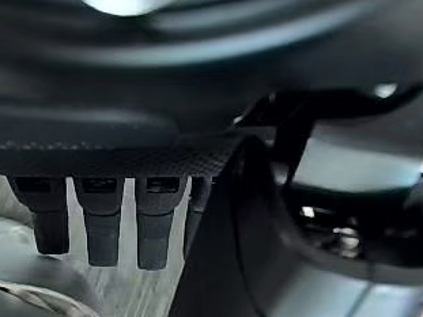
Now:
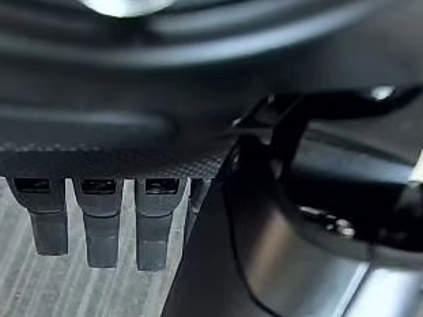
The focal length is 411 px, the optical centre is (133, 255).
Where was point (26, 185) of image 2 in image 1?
on the gripper
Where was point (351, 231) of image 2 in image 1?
on the gripper
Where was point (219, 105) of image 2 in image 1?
on the gripper
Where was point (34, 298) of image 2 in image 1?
out of view
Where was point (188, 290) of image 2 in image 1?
on the gripper
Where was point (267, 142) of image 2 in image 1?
on the gripper
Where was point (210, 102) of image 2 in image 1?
on the gripper
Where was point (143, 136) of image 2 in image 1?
on the gripper
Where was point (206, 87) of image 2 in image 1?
on the gripper
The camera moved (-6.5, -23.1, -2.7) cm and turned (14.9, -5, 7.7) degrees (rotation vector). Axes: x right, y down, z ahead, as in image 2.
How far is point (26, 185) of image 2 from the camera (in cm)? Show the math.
In image 1: it moves with the camera, so can't triangulate
Estimated depth ≈ 13.5 cm
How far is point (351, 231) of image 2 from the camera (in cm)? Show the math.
In image 1: it moves with the camera, so can't triangulate
Estimated depth ≈ 6.5 cm
